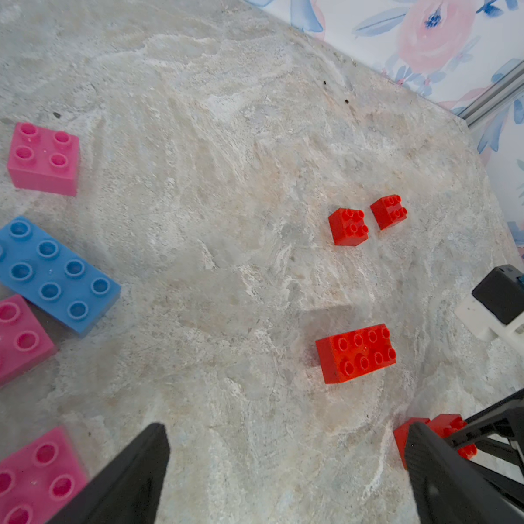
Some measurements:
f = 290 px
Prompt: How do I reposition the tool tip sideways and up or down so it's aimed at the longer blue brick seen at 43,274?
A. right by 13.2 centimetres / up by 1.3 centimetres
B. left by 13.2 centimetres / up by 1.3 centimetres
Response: B

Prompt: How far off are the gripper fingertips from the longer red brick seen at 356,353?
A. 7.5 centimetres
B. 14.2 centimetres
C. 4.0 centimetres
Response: B

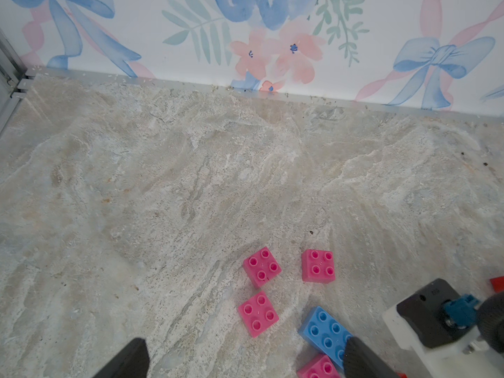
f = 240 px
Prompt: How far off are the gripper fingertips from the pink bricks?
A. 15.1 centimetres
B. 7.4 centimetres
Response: A

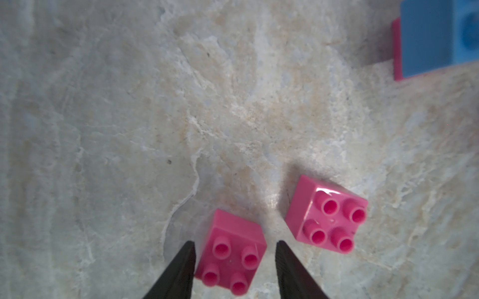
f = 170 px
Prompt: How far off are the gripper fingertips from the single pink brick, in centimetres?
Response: 0.9 centimetres

